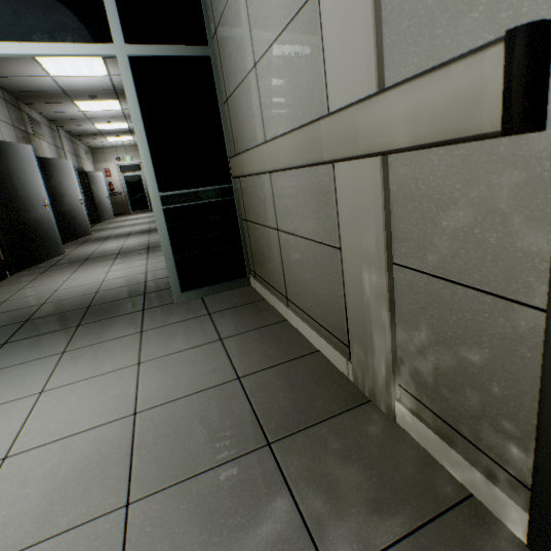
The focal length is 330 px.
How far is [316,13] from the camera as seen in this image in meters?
1.19

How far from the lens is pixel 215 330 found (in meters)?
2.35

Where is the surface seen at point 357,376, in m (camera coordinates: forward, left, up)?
(1.50, -0.38, -0.46)

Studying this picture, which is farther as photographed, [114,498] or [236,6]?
[236,6]

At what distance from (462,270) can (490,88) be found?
0.43 meters

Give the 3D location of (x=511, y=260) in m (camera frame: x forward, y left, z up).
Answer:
(0.71, -0.53, 0.04)

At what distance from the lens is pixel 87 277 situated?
4529mm

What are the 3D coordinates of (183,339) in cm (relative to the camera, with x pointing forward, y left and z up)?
(230, 62, -43)

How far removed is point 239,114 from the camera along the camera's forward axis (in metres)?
2.39

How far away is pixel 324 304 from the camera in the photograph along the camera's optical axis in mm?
1723

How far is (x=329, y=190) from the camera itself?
1396 millimetres

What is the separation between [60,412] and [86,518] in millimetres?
741

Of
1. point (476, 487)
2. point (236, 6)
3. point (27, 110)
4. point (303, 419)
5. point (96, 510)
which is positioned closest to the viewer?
point (476, 487)

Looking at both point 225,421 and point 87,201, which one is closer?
point 225,421

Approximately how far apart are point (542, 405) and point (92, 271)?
526cm

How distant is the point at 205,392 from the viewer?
168 centimetres

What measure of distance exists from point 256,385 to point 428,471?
2.79ft

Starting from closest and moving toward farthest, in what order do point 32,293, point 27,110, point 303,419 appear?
point 303,419 < point 32,293 < point 27,110

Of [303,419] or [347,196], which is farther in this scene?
[303,419]

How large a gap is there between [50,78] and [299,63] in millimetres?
7249

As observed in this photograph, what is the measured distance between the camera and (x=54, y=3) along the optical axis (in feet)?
7.51

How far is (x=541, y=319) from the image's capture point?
26.7 inches

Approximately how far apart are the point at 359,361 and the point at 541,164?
1.05 meters
